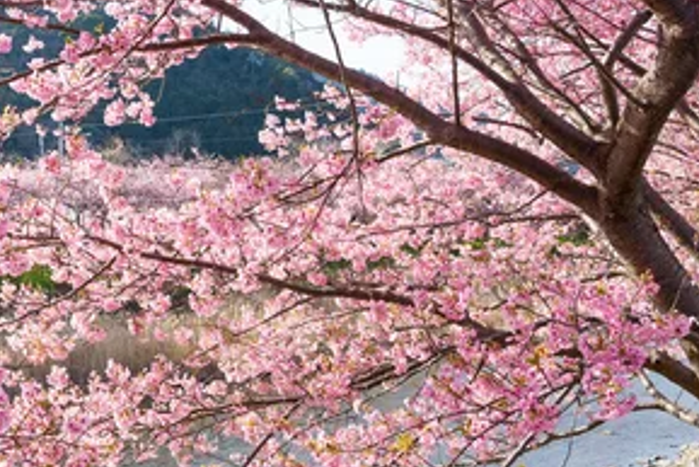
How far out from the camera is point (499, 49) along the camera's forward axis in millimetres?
4978

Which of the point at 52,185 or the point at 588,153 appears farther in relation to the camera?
the point at 52,185

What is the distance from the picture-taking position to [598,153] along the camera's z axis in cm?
424

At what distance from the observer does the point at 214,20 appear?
4.50 m

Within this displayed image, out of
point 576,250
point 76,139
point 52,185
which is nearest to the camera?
point 76,139

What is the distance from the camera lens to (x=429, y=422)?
4293mm

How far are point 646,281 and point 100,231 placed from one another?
272 centimetres

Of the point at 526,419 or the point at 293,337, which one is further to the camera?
the point at 293,337

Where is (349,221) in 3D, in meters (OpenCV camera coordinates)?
(0.00, -0.08, 6.34)

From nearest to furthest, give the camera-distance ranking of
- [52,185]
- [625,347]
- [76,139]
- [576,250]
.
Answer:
[625,347], [76,139], [52,185], [576,250]

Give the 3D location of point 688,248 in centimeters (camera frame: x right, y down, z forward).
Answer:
(173, 8, 492)

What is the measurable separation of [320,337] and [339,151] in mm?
1506

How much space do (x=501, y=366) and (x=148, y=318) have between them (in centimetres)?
239

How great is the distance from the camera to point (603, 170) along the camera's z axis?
4.24 metres

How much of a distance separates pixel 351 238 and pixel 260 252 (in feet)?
3.86

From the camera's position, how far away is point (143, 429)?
18.2 ft

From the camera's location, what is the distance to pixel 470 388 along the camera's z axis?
431 centimetres

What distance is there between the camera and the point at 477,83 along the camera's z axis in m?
8.29

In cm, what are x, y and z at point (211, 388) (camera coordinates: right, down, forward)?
(-84, 94, 564)

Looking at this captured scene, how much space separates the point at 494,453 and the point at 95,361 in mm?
12554

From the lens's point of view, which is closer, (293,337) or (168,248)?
(168,248)

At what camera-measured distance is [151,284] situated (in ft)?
17.2

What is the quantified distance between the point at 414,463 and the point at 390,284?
40.8 inches
